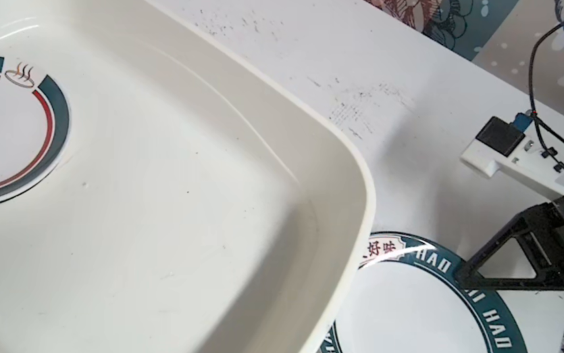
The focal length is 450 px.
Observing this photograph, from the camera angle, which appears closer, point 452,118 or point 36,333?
point 36,333

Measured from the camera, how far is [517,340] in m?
0.468

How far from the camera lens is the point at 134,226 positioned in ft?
1.340

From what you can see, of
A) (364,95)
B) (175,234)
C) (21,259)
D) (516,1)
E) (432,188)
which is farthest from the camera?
(516,1)

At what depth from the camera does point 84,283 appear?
364 mm

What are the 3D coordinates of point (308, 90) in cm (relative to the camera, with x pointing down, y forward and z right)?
(-10.2, 59.7, 2.7)

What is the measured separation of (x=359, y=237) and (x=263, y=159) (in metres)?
0.144

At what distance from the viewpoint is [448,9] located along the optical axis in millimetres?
776

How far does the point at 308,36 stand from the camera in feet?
2.164

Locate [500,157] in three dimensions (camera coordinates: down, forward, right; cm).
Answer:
(-1.7, 46.6, 18.7)

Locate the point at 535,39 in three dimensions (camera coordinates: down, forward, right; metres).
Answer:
(-0.183, 0.748, 0.345)

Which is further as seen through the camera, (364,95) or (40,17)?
(364,95)

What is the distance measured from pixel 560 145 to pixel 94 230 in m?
0.597

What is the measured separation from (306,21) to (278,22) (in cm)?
4.4

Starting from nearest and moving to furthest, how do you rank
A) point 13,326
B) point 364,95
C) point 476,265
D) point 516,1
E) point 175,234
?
point 13,326 → point 175,234 → point 476,265 → point 364,95 → point 516,1

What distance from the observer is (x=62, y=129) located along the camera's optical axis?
1.389ft

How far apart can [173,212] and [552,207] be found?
32.2 centimetres

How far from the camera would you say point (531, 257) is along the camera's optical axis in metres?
0.457

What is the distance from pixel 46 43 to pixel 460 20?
616mm

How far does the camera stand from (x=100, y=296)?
0.364 meters

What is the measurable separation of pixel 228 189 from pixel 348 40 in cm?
32.2

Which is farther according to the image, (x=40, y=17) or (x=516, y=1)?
(x=516, y=1)

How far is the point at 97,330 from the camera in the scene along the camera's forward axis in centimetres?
34.8
